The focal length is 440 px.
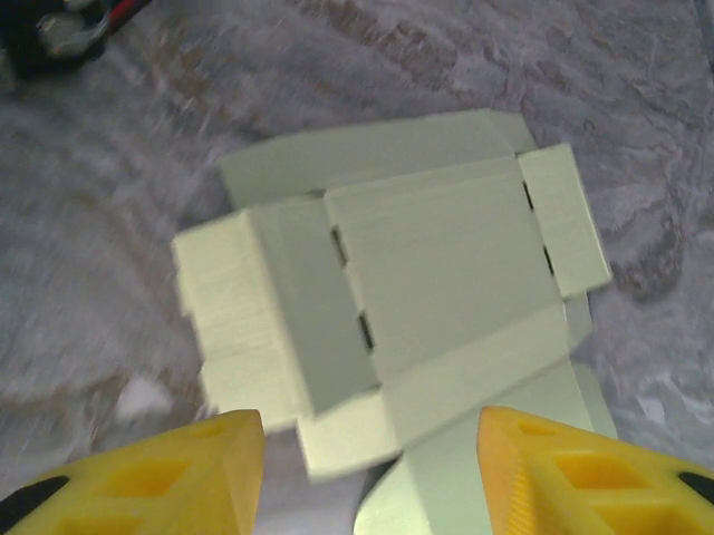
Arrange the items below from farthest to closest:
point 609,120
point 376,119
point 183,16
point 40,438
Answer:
point 609,120 → point 376,119 → point 183,16 → point 40,438

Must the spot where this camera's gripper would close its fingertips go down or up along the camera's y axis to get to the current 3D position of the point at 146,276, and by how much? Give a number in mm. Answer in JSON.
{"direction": "up", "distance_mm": 31}

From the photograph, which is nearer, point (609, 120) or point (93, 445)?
point (93, 445)

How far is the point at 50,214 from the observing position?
185 mm

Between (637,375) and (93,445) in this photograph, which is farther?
(637,375)

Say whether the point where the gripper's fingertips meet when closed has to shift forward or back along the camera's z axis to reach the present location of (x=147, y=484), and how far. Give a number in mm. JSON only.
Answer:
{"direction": "back", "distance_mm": 21}

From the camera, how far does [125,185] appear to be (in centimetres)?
19.9

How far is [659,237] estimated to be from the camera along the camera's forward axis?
382 mm

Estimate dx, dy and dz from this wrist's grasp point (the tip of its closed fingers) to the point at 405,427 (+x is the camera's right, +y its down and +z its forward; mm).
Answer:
(21, 47, 132)

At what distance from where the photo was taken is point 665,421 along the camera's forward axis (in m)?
0.346

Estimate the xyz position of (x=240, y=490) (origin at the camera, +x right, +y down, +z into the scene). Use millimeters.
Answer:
(-22, 40, 78)

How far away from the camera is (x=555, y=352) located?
290 millimetres

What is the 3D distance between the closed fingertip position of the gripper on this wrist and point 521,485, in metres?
0.034

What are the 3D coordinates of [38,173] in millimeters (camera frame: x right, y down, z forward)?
(-139, -41, 185)

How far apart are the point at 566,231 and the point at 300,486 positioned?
0.228 meters

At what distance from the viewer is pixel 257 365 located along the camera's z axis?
7.63 inches

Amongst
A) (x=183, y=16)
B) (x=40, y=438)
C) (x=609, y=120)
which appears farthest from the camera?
(x=609, y=120)

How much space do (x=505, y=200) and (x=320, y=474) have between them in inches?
7.67

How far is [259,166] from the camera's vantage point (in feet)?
0.742

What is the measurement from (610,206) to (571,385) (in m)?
0.156

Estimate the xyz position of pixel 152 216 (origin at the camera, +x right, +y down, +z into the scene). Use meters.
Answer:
(-0.098, -0.024, 0.203)

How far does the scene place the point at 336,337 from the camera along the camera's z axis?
20.9cm

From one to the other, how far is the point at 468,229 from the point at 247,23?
0.558 feet

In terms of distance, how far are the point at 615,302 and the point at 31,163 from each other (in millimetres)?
381

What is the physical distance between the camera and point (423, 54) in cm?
29.3

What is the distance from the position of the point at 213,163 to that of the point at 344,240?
76 mm
